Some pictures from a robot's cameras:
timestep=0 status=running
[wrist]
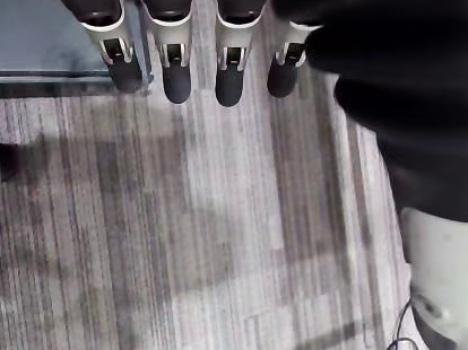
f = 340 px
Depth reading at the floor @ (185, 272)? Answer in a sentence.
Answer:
It's about 0.63 m away.
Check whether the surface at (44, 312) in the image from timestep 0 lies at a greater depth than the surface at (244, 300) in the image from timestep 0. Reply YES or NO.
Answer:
NO
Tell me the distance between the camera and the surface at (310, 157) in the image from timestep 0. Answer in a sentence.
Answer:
It's about 0.75 m away.
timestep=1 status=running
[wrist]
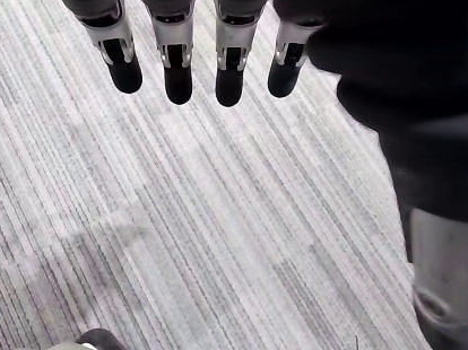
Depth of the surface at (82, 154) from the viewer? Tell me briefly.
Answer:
Roughly 0.55 m.
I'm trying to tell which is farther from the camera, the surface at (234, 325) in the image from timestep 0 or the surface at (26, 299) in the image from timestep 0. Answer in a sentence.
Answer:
The more distant is the surface at (234, 325) in the image from timestep 0.
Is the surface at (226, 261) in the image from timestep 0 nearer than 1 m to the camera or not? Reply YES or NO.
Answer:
YES
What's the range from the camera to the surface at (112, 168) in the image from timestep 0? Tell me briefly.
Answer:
Depth: 0.58 m.
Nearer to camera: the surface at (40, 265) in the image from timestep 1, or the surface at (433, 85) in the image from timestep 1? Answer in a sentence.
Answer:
I'd say the surface at (433, 85) in the image from timestep 1.
